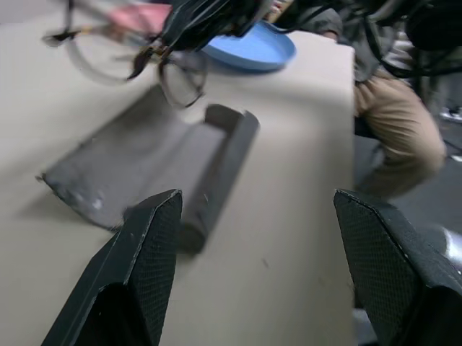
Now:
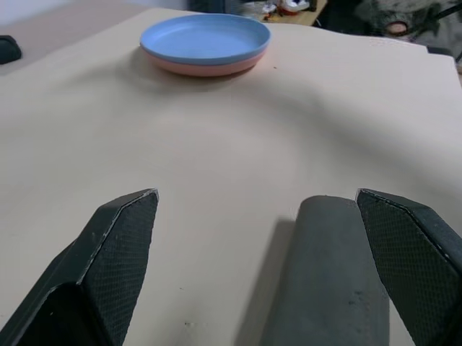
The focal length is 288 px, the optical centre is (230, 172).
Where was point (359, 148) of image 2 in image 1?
[266, 91]
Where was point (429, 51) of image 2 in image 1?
[337, 42]
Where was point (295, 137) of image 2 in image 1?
[219, 84]
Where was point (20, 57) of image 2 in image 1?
out of view
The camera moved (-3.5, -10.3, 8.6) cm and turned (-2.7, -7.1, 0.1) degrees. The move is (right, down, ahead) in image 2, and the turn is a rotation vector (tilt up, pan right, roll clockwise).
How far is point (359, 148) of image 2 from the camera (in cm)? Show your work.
Match in image 1: (266, 91)
Lens distortion: small
With the camera's turn undone = (266, 91) rotated by (2.7, 7.1, -0.1) degrees = (304, 74)
Shift in y = 74 - 148 = -74 px
Pixels from centre = 74 - 172 = -98 px
Depth = (focal length · move down - pixels from centre · move ahead) / shift = (288 · (-10.3) - (-98) · 8.6) / (-74) = (-2966.4 - (-842.8)) / (-74) = -2123.6 / (-74) = 28.7 cm
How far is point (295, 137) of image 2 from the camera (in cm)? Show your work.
Match in image 1: (219, 84)
Lens distortion: small
With the camera's turn undone = (219, 84) rotated by (2.7, 7.1, -0.1) degrees = (255, 69)
Shift in y = 69 - 137 = -68 px
Pixels from centre = 69 - 172 = -103 px
Depth = (focal length · move down - pixels from centre · move ahead) / shift = (288 · (-10.3) - (-103) · 8.6) / (-68) = (-2966.4 - (-885.8)) / (-68) = -2080.6 / (-68) = 30.6 cm
